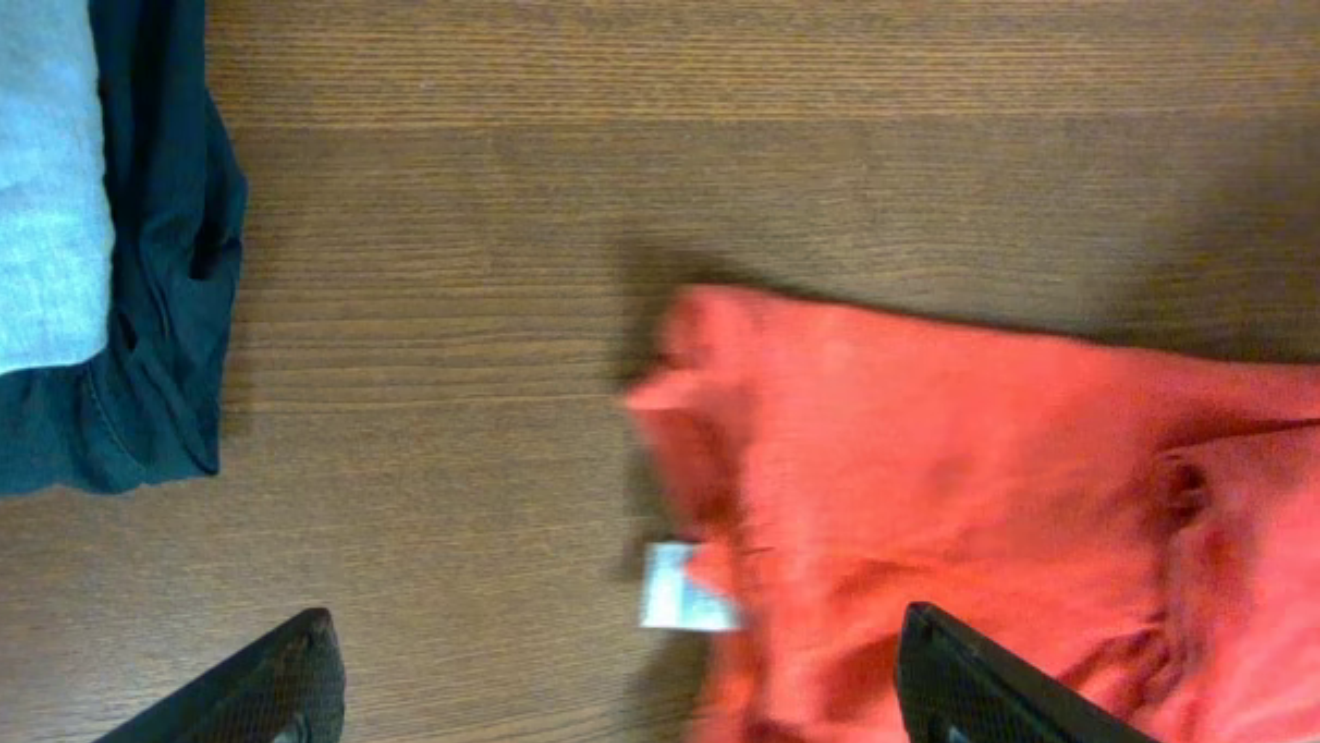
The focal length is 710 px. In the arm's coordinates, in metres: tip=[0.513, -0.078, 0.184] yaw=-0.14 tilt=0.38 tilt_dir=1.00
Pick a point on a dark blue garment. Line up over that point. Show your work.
Dark blue garment: at (96, 425)
Where the gripper would land: (544, 425)
Error right in the picture ≈ -0.147 m
Error up in the picture ≈ 0.007 m
Picture right, in the arm's axes = (cos(yaw), sin(yaw)) = (cos(-0.14), sin(-0.14)) = (0.990, -0.140)
Picture up, in the arm's axes = (-sin(yaw), cos(yaw)) = (0.140, 0.990)
Move = error right × picture right + error up × picture up = -0.147 × (0.990, -0.140) + 0.007 × (0.140, 0.990) = (-0.145, 0.028) m
New position = tip + move = (0.513, -0.078) + (-0.145, 0.028) = (0.368, -0.050) m
Length of the move = √((-0.145)² + 0.028²) = 0.148 m
Lined up before the move (within 0.02 m)? 0.148 ≥ 0.02, so no
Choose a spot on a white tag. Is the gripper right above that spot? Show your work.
White tag: at (682, 606)
Where the gripper would land: (544, 425)
Error right in the picture ≈ 0.058 m
Error up in the picture ≈ -0.080 m
Picture right, in the arm's axes = (cos(yaw), sin(yaw)) = (cos(-0.14), sin(-0.14)) = (0.990, -0.140)
Picture up, in the arm's axes = (-sin(yaw), cos(yaw)) = (0.140, 0.990)
Move = error right × picture right + error up × picture up = 0.058 × (0.990, -0.140) + (-0.080) × (0.140, 0.990) = (0.046, -0.087) m
New position = tip + move = (0.513, -0.078) + (0.046, -0.087) = (0.559, -0.165) m
Length of the move = √(0.046² + (-0.087)²) = 0.098 m
Lined up (within 0.02 m)? 0.098 ≥ 0.02, so no
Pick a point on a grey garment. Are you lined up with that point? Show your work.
Grey garment: at (20, 232)
Where the gripper would land: (544, 425)
Error right in the picture ≈ -0.138 m
Error up in the picture ≈ 0.064 m
Picture right, in the arm's axes = (cos(yaw), sin(yaw)) = (cos(-0.14), sin(-0.14)) = (0.990, -0.140)
Picture up, in the arm's axes = (-sin(yaw), cos(yaw)) = (0.140, 0.990)
Move = error right × picture right + error up × picture up = -0.138 × (0.990, -0.140) + 0.064 × (0.140, 0.990) = (-0.128, 0.083) m
New position = tip + move = (0.513, -0.078) + (-0.128, 0.083) = (0.385, 0.005) m
Length of the move = √((-0.128)² + 0.083²) = 0.153 m
Lined up (within 0.02 m)? 0.153 ≥ 0.02, so no
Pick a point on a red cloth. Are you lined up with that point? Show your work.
Red cloth: at (1050, 482)
Where the gripper would land: (544, 425)
Error right in the picture ≈ 0.233 m
Error up in the picture ≈ -0.032 m
Picture right, in the arm's axes = (cos(yaw), sin(yaw)) = (cos(-0.14), sin(-0.14)) = (0.990, -0.140)
Picture up, in the arm's axes = (-sin(yaw), cos(yaw)) = (0.140, 0.990)
Move = error right × picture right + error up × picture up = 0.233 × (0.990, -0.140) + (-0.032) × (0.140, 0.990) = (0.226, -0.064) m
New position = tip + move = (0.513, -0.078) + (0.226, -0.064) = (0.739, -0.142) m
Length of the move = √(0.226² + (-0.064)²) = 0.235 m
Lined up (within 0.02 m)? 0.235 ≥ 0.02, so no
